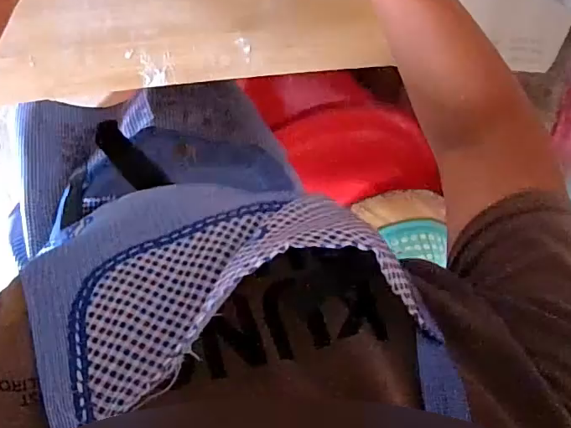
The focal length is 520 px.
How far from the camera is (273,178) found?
58.8cm

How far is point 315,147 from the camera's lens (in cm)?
95.5

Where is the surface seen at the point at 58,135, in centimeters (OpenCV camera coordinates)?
(-30.8, -10.5, 65.4)

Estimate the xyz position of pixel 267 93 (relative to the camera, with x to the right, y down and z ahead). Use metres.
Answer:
(-0.039, -0.275, 1.171)

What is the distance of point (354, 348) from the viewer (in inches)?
9.61

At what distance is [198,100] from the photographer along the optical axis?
2.268ft

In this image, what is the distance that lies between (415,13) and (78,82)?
333mm

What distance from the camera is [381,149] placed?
1027 mm

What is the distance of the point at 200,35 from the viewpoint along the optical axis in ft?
1.602

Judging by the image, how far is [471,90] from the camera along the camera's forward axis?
0.338 metres

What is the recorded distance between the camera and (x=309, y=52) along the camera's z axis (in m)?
0.534

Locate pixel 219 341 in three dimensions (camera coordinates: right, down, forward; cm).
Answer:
(-3.1, 6.4, 25.4)

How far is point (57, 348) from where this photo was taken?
22.5 cm
